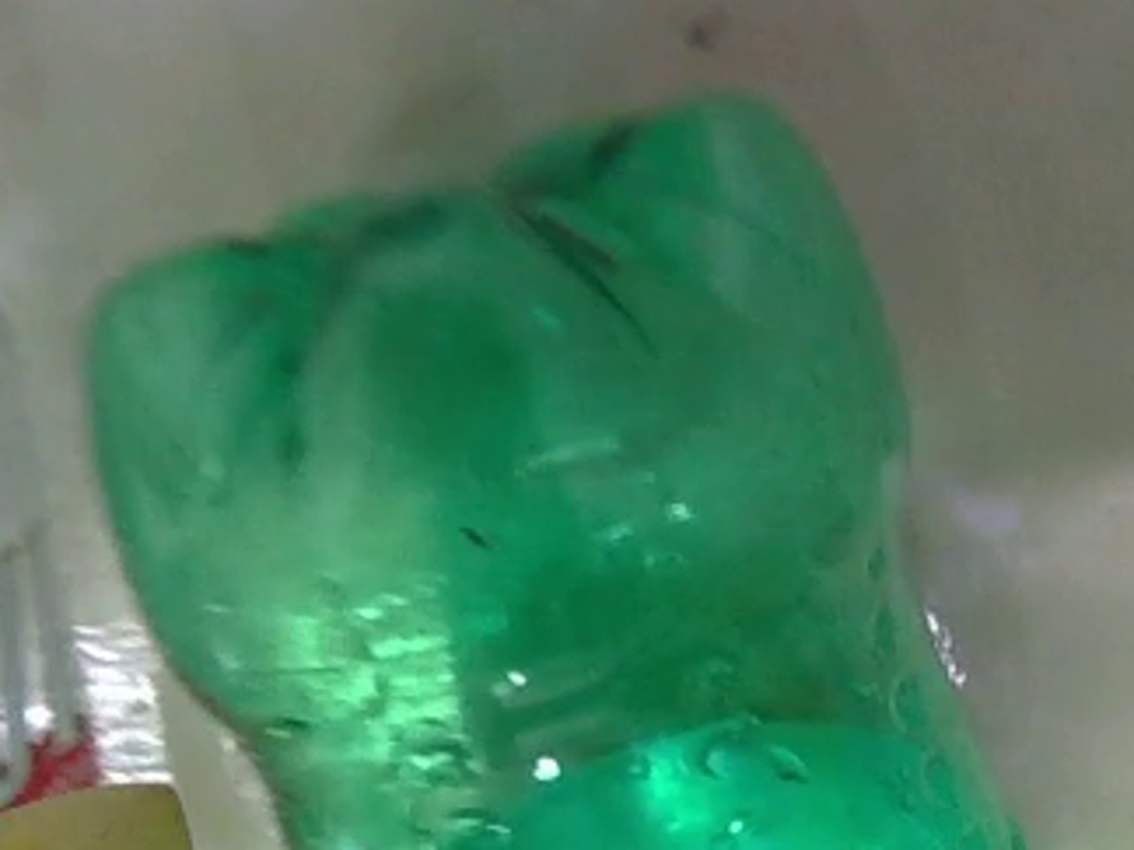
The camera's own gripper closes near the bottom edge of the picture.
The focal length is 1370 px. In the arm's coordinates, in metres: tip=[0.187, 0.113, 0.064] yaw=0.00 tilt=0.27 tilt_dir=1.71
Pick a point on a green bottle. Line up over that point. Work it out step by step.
Green bottle: pixel (617, 624)
Where the gripper would land: (720, 799)
Gap right in the picture ≈ -0.006 m
Gap up in the picture ≈ 0.013 m
Picture right, in the arm's axes = (cos(yaw), sin(yaw)) = (cos(0.00), sin(0.00)) = (1.000, 0.000)
Picture up, in the arm's axes = (-sin(yaw), cos(yaw)) = (0.000, 1.000)
Move = gap right × picture right + gap up × picture up = -0.006 × (1.000, 0.000) + 0.013 × (0.000, 1.000) = (-0.006, 0.013) m
Goal = tip + move = (0.187, 0.113) + (-0.006, 0.013) = (0.181, 0.126) m
Distance to move = √((-0.006)² + 0.013²) = 0.014 m
Lined up before moving (within 0.02 m)? 0.014 < 0.02, so yes
